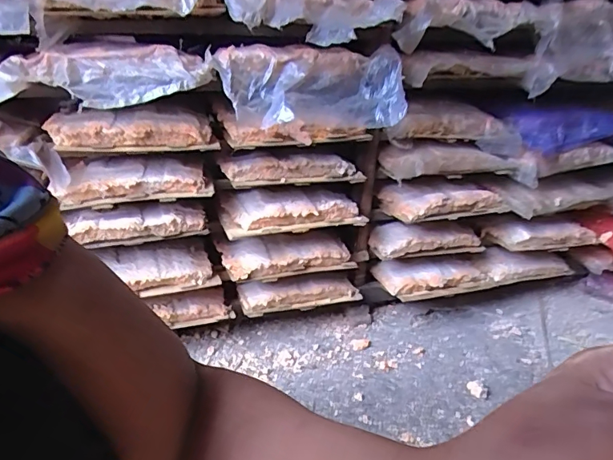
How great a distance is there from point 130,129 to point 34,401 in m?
0.533

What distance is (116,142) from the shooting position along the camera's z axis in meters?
0.657

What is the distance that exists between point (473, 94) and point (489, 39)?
16.0cm

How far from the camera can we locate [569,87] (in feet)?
2.630

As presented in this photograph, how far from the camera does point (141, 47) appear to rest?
63.5cm

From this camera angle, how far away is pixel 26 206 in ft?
0.673

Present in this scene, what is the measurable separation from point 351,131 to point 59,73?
416 mm

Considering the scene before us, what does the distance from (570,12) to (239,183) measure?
0.568 meters

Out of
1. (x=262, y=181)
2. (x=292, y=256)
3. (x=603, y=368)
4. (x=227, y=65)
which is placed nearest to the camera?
(x=603, y=368)

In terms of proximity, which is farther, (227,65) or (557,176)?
(557,176)

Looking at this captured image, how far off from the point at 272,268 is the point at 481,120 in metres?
0.454

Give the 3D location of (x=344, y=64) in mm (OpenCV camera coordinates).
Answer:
(58, -252, 710)

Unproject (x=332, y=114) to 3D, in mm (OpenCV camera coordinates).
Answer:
(38, -171, 688)

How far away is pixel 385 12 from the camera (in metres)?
0.660

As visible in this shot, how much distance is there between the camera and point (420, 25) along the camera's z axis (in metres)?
0.669

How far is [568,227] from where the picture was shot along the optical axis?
0.959 meters

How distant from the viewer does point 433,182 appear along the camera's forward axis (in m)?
0.886

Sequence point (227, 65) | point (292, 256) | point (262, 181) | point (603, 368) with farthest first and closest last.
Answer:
point (292, 256), point (262, 181), point (227, 65), point (603, 368)

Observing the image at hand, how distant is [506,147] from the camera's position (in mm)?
841

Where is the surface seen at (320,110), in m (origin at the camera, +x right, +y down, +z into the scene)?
(0.021, -0.176, 0.685)

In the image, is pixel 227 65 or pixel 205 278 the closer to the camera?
pixel 227 65

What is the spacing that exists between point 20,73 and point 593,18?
0.803 m

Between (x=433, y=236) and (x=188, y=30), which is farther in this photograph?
(x=433, y=236)
